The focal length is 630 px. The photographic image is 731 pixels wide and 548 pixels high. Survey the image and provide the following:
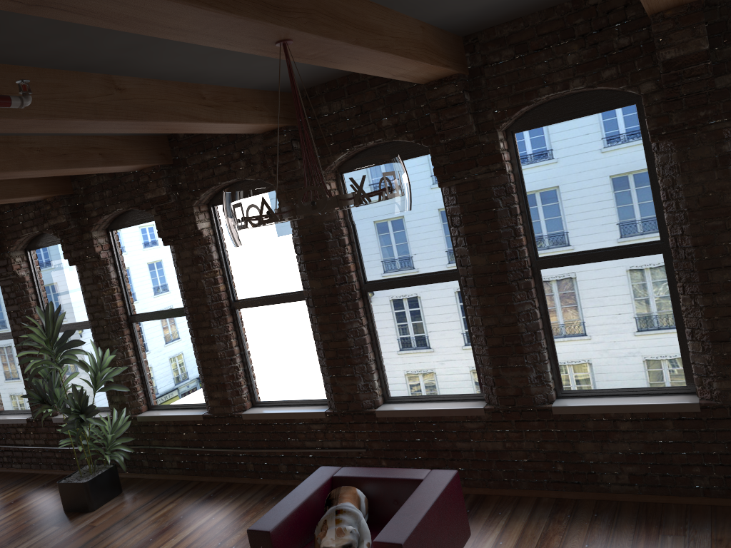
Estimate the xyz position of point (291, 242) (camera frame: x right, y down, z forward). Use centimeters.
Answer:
(-66, -2, 567)

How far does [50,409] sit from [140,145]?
3.13 m

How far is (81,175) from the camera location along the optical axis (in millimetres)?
6505

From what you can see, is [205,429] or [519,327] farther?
[205,429]

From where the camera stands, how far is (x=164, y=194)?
5761 millimetres

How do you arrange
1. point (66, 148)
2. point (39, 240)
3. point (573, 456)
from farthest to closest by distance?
1. point (39, 240)
2. point (66, 148)
3. point (573, 456)

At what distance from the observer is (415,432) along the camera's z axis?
5.14m

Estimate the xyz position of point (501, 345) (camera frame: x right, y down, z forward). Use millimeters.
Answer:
(1006, 747, 4679)

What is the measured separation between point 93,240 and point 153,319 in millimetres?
1029

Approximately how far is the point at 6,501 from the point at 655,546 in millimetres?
6607

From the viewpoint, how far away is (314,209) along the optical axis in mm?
2335

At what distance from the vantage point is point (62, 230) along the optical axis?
261 inches

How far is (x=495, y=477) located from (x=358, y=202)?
3312 mm

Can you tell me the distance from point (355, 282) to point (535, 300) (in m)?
1.50

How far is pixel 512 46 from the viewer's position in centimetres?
427

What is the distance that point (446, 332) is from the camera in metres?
5.06

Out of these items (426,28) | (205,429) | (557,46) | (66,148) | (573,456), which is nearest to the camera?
(426,28)

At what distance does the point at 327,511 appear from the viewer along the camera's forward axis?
3.94 m

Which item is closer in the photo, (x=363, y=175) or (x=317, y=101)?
(x=363, y=175)

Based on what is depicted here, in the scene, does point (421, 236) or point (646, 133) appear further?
point (421, 236)

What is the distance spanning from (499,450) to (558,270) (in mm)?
1457

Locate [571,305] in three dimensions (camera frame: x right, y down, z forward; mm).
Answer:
(1483, 434, 4554)

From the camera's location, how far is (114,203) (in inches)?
250
